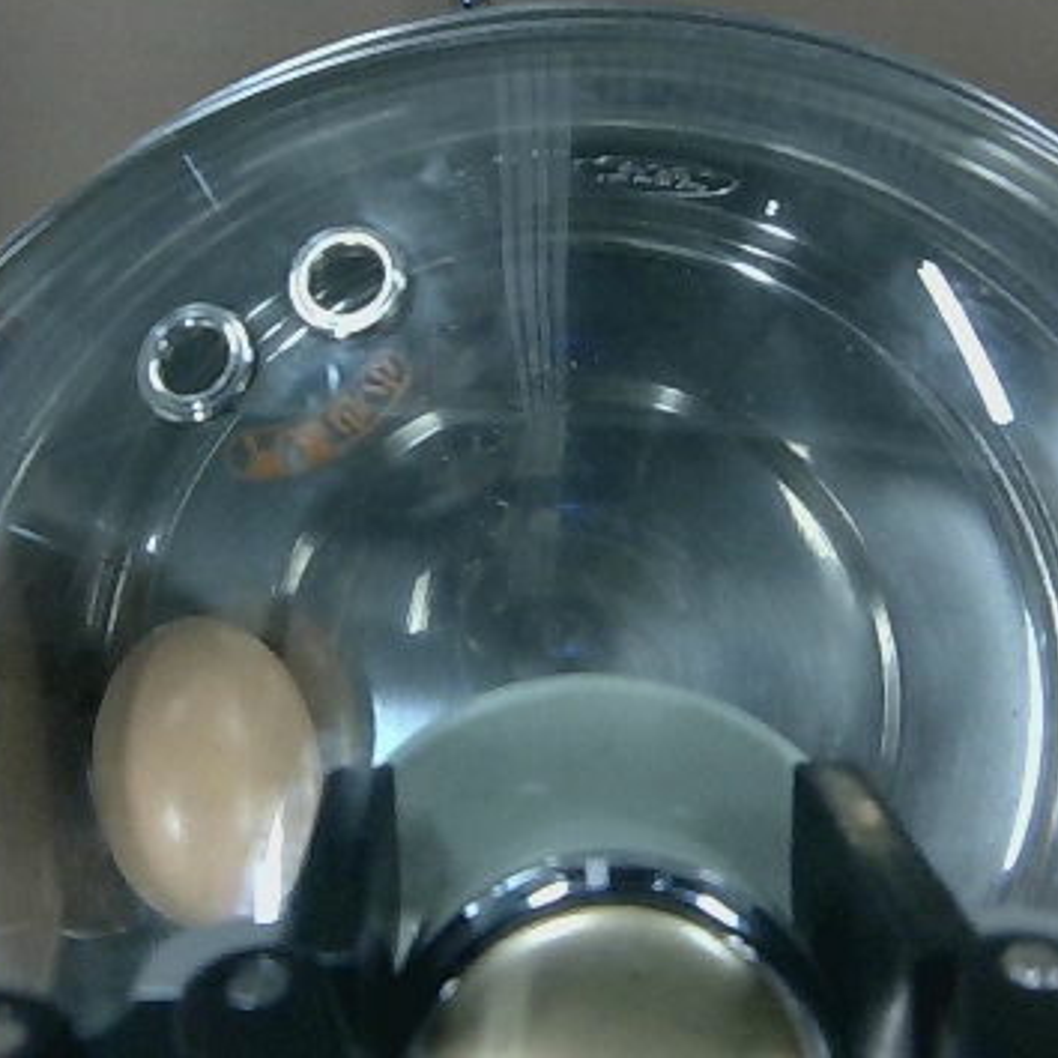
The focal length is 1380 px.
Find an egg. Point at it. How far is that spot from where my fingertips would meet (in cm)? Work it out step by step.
Where the fingertips would meet: at (595, 851), depth ~ 16.0 cm
Egg: at (207, 775), depth ~ 25.2 cm
Ahead = object depth - fingertip depth = 25.2 - 16.0 = 9.2 cm
Right of the fingertips ~ -6.5 cm
Down from the fingertips ~ 2.1 cm
Distance = sqrt(ahead**2 + right**2 + down**2) = sqrt(9.2**2 + (-6.5)**2 + 2.1**2) = 11.5 cm
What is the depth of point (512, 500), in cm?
28.8
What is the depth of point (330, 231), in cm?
22.4
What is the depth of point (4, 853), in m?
0.220
